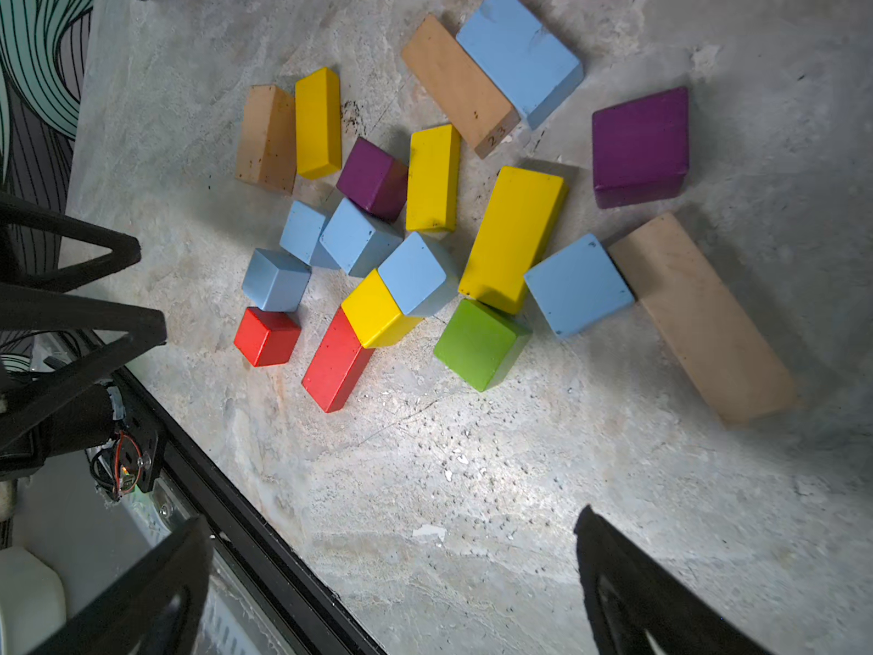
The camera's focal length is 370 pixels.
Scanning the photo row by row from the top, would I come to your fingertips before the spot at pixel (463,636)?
Yes.
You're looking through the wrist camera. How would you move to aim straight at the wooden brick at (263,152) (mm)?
You'd go 83mm left and 74mm up.
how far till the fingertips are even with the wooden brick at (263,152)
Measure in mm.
Something like 206mm.
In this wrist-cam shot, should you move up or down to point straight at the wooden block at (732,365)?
Looks like up.
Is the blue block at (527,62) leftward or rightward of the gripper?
Confirmed: right.
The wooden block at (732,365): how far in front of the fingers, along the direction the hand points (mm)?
Estimated 52mm.
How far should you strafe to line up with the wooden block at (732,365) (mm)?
Best guess: 124mm right.
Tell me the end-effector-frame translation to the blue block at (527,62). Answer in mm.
It's 64mm right, 113mm up and 141mm forward in the gripper's frame.
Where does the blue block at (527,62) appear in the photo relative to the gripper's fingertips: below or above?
The blue block at (527,62) appears above the gripper's fingertips in the photo.
